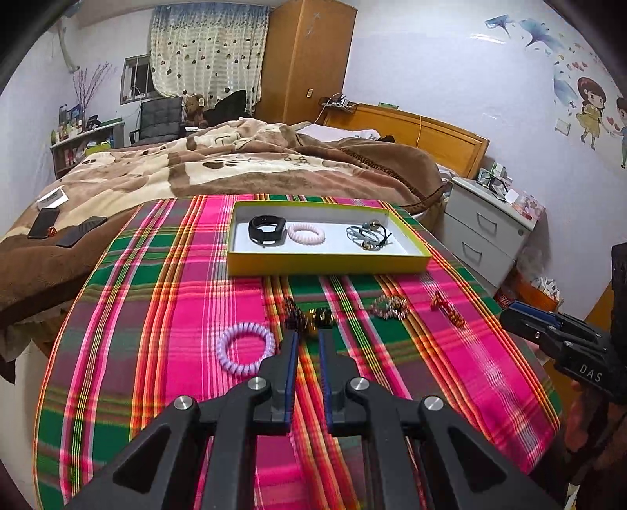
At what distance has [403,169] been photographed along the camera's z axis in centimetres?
91.7

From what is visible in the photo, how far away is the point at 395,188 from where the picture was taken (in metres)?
0.859

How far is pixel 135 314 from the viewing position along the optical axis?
20.0cm

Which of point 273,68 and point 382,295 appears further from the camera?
point 273,68

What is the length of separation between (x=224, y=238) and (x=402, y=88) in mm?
1787

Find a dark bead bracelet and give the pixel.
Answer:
(310, 315)

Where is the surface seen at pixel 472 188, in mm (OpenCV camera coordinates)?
(658, -347, 774)

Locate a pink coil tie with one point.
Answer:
[306, 234]

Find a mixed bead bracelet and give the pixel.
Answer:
(389,306)

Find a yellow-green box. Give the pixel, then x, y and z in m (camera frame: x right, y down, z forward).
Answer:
[325,264], at (0.018, -0.012, 0.289)

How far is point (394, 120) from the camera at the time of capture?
136.5 centimetres

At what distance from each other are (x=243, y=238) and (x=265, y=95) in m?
2.407

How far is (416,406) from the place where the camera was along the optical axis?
65mm

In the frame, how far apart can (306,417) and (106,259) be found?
1.090 ft

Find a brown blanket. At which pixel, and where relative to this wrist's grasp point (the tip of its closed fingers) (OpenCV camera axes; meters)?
(235, 169), offset (-0.261, -0.400, 0.624)

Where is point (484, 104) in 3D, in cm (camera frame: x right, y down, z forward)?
(99.9, -97.3, 84.5)

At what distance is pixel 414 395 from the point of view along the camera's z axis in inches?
7.23

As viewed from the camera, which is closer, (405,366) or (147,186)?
(405,366)

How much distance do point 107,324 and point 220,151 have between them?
1.056 metres

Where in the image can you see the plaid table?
(157, 314)

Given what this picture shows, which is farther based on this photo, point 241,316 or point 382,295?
point 382,295

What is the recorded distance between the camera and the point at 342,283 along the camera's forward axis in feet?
0.962

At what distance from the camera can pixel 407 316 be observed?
26.3 cm
